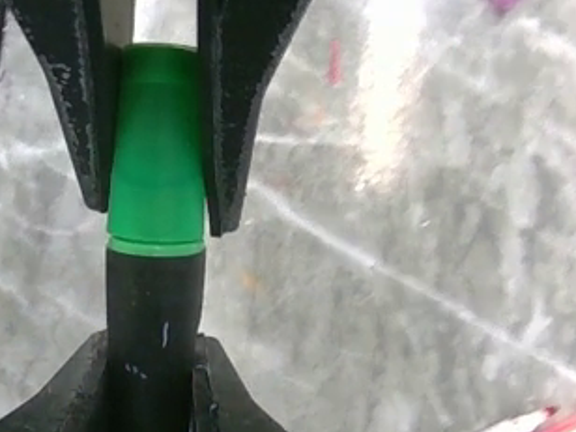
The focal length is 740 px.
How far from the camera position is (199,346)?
128mm

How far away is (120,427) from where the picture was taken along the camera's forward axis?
9.2 centimetres

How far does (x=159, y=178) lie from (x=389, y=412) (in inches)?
7.74

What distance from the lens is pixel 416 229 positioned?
28.8 centimetres

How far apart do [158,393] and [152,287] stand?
17mm

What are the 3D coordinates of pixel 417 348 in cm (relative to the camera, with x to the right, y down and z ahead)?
(4.8, 5.0, 28.5)

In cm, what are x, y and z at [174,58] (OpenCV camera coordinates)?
(-1.8, -2.4, 11.4)

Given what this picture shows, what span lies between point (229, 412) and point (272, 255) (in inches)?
7.28

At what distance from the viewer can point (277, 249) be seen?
0.283m

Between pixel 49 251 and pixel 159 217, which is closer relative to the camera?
pixel 159 217

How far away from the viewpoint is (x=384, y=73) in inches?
11.43

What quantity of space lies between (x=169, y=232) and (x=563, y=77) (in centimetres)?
22.4

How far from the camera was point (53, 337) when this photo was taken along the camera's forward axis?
27.5 cm

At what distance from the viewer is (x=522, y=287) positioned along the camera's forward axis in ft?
0.949

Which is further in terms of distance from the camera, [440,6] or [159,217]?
[440,6]

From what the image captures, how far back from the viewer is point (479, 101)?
0.292 metres

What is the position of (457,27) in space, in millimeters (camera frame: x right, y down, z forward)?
(62, -71, 293)

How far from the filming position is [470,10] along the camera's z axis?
0.294 m

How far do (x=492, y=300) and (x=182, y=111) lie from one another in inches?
7.97

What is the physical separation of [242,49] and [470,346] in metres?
0.215

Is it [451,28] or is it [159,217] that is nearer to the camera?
[159,217]
